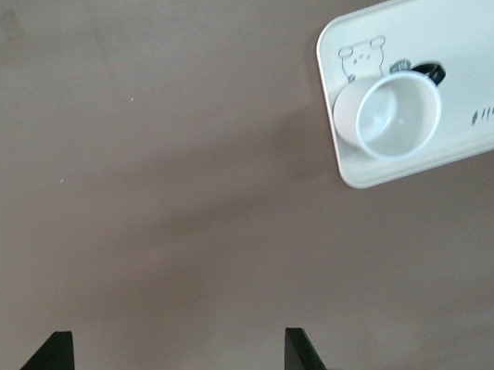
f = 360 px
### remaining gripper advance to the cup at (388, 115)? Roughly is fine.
32 cm

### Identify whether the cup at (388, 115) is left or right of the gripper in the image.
right

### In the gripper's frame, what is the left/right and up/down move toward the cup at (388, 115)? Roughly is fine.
25 cm to the right and 15 cm up

